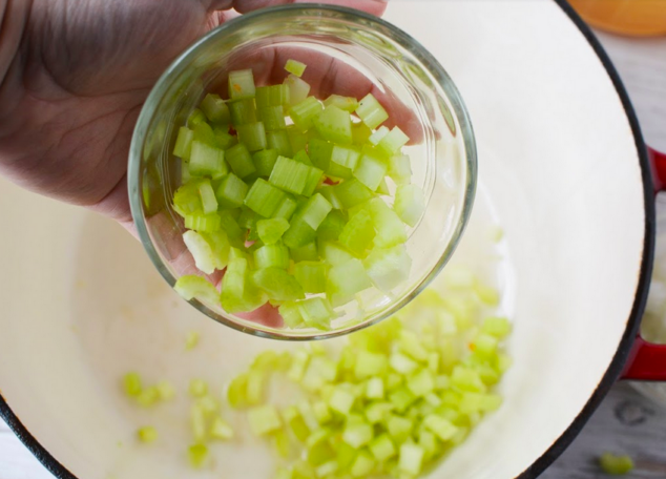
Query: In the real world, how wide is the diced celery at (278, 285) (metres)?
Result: Approximately 0.009 metres
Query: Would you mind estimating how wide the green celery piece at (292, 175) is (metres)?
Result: Approximately 0.010 metres
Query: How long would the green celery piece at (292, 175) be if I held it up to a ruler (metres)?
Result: Approximately 0.015 metres
